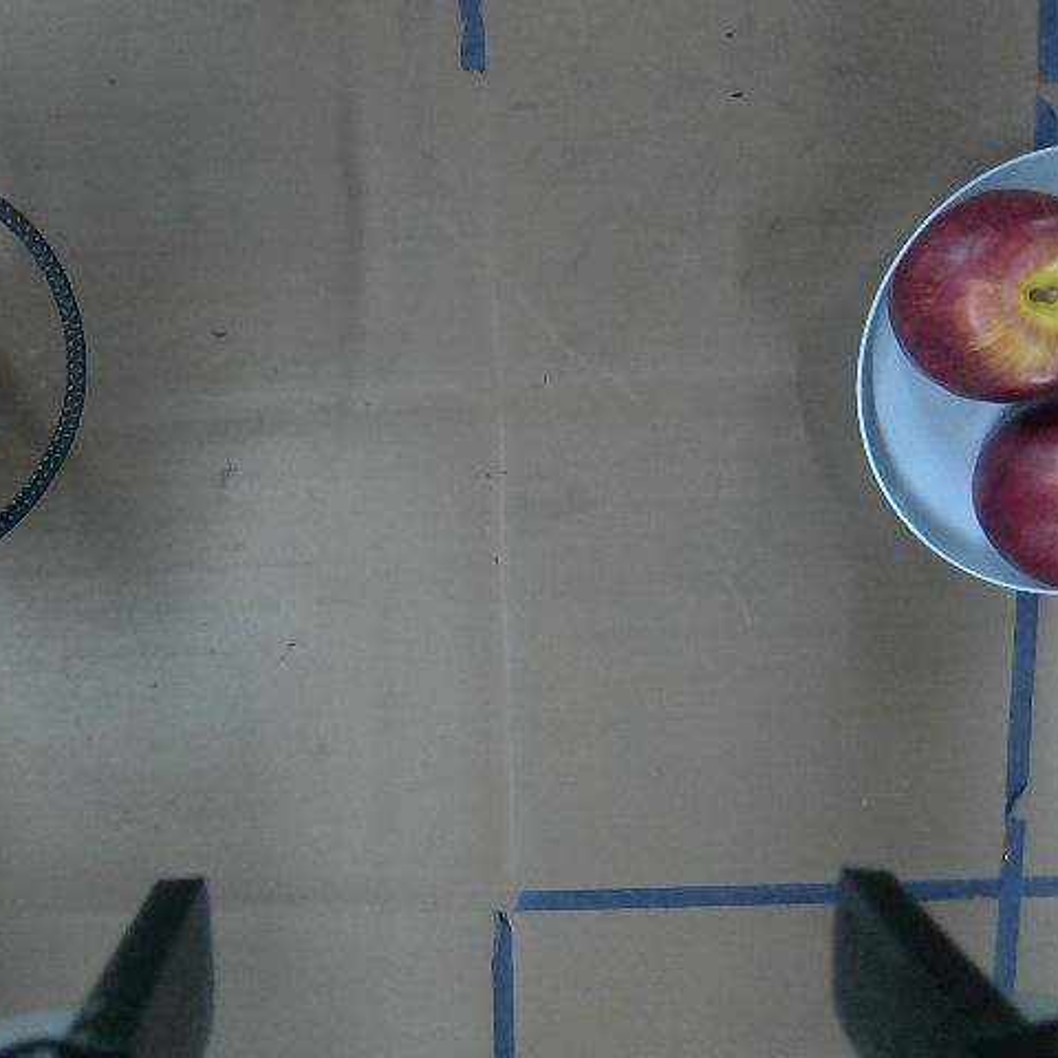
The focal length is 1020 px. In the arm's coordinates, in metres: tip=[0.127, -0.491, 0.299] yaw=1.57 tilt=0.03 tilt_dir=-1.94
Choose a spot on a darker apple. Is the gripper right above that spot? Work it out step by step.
Darker apple: pixel (1006, 298)
Where the gripper would land: (490, 597)
Gap right in the image ≈ 0.183 m
Gap up in the image ≈ 0.117 m
Image right, in the arm's axes = (cos(yaw), sin(yaw)) = (cos(1.57), sin(1.57)) = (0.001, 1.000)
Image up, in the arm's axes = (-sin(yaw), cos(yaw)) = (-1.000, 0.001)
Move = gap right × image right + gap up × image up = 0.183 × (0.001, 1.000) + 0.117 × (-1.000, 0.001) = (-0.117, 0.183) m
Goal = tip + move = (0.127, -0.491) + (-0.117, 0.183) = (0.010, -0.308) m
Length of the move = √((-0.117)² + 0.183²) = 0.217 m
Lined up (within 0.02 m)? 0.217 ≥ 0.02, so no
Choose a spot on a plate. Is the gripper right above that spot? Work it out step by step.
Plate: pixel (924, 435)
Where the gripper would land: (490, 597)
Gap right in the image ≈ 0.183 m
Gap up in the image ≈ 0.069 m
Image right, in the arm's axes = (cos(yaw), sin(yaw)) = (cos(1.57), sin(1.57)) = (0.001, 1.000)
Image up, in the arm's axes = (-sin(yaw), cos(yaw)) = (-1.000, 0.001)
Move = gap right × image right + gap up × image up = 0.183 × (0.001, 1.000) + 0.069 × (-1.000, 0.001) = (-0.069, 0.183) m
Goal = tip + move = (0.127, -0.491) + (-0.069, 0.183) = (0.058, -0.308) m
Length of the move = √((-0.069)² + 0.183²) = 0.196 m
Lined up (within 0.02 m)? 0.196 ≥ 0.02, so no
